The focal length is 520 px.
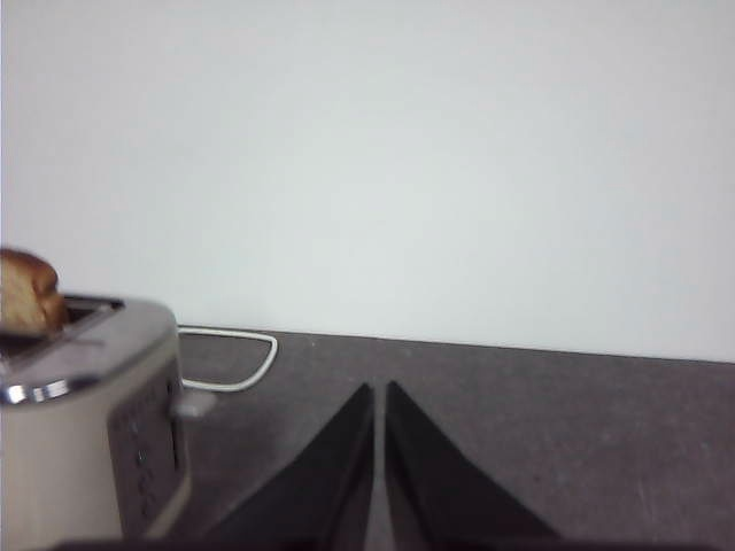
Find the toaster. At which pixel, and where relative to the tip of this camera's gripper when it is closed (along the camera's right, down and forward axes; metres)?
[93,426], offset (-0.163, 0.058, 0.176)

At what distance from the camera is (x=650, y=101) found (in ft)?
2.064

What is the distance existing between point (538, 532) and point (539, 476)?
0.476 meters

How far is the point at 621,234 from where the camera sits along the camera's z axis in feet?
2.252

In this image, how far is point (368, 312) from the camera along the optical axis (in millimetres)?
764

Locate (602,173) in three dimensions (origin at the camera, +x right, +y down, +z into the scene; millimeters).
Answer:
(288, -128, 663)

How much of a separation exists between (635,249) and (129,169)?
0.700 metres

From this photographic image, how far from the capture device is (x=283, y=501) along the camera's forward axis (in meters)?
0.074

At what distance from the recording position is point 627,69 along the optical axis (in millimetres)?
620

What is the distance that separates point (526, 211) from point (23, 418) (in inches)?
23.18

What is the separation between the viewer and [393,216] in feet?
2.331

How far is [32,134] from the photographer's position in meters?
0.724

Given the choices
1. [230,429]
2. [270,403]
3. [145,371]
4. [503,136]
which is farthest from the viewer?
[503,136]

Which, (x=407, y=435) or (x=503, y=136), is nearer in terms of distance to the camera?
(x=407, y=435)

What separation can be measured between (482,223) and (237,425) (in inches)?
15.78

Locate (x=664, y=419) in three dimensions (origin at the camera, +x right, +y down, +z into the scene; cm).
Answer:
(32.9, 16.7, 59.6)

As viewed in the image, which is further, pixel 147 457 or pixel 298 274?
pixel 298 274

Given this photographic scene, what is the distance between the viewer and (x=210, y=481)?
0.473m
